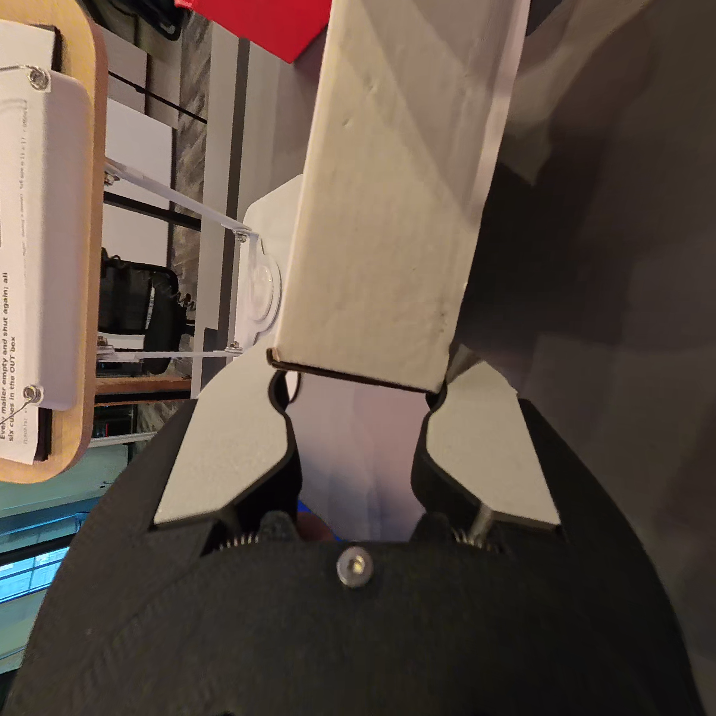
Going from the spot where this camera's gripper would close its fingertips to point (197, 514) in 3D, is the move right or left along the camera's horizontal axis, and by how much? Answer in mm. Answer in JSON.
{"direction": "left", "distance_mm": 32}

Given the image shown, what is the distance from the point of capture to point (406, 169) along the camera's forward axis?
0.078 metres

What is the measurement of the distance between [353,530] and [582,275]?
0.217m

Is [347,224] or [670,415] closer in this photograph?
[347,224]

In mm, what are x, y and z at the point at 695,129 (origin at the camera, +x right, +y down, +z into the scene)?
(116, -78, 103)

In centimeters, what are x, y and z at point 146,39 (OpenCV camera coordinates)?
(-316.1, -476.0, 448.7)

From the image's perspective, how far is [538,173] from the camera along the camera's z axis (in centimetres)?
13.9

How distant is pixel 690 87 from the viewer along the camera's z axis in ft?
0.343

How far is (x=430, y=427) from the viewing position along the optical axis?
0.079 meters

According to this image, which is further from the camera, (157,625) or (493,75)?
(493,75)

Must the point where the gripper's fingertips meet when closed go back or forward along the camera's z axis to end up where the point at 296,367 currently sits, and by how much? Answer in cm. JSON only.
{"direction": "back", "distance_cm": 5.5}

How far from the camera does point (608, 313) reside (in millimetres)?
119

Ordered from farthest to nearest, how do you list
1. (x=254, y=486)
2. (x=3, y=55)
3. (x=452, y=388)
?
(x=3, y=55), (x=452, y=388), (x=254, y=486)

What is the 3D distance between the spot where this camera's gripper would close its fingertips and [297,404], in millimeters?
170

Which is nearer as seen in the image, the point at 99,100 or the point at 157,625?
the point at 157,625

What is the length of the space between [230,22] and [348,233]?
0.341 metres

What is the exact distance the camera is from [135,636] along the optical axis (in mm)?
42

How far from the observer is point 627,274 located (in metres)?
0.116

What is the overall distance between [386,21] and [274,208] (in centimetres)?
28.5

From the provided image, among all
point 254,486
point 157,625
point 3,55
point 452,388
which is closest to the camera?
point 157,625

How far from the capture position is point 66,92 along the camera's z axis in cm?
18.5

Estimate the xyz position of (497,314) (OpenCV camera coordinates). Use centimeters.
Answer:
(7.0, -2.2, 15.2)

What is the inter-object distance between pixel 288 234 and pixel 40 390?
0.228 metres

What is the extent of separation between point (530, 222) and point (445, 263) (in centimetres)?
9.0

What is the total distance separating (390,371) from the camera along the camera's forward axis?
0.285 ft

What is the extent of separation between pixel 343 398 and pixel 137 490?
7.08 inches

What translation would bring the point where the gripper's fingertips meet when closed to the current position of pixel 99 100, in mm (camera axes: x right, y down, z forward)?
(-172, -161, 58)
